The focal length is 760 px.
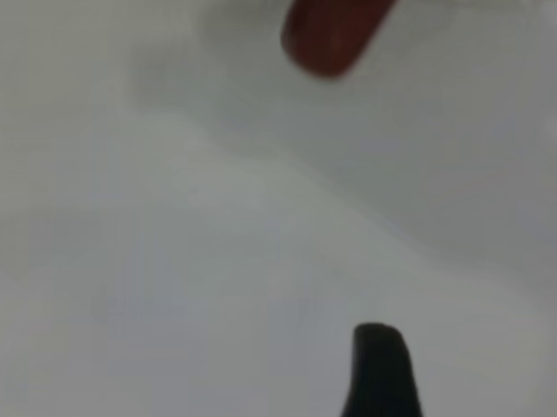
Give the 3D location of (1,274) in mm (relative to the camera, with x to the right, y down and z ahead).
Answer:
(-113, 27, 314)

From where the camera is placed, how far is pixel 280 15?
0.255 m

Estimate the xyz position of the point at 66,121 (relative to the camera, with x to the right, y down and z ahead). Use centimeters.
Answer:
(-7.7, -3.2, 27.9)

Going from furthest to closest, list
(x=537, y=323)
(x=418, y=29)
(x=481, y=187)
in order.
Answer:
(x=537, y=323)
(x=481, y=187)
(x=418, y=29)

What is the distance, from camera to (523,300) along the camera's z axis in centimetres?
30.1

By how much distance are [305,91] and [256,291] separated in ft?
0.289

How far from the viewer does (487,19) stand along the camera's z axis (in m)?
0.250

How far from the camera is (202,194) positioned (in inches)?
11.39

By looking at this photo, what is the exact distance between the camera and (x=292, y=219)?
0.291 m

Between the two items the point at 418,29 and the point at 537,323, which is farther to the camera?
the point at 537,323

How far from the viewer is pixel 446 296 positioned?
0.303 meters

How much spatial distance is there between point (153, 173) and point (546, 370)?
179 mm

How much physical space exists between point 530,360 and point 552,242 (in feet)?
0.186

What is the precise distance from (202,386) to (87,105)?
135 mm

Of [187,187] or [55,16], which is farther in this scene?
[187,187]

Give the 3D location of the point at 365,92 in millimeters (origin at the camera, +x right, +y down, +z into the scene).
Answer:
(30, -40, 265)

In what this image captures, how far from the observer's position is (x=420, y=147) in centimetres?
27.4

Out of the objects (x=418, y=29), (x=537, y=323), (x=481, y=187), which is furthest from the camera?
(x=537, y=323)

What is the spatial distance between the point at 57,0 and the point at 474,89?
144 mm

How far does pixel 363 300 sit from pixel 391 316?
0.046 ft

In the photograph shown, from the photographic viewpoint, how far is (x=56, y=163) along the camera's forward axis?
0.288 meters

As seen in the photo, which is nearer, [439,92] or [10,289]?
[439,92]

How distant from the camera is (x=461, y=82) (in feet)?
0.857
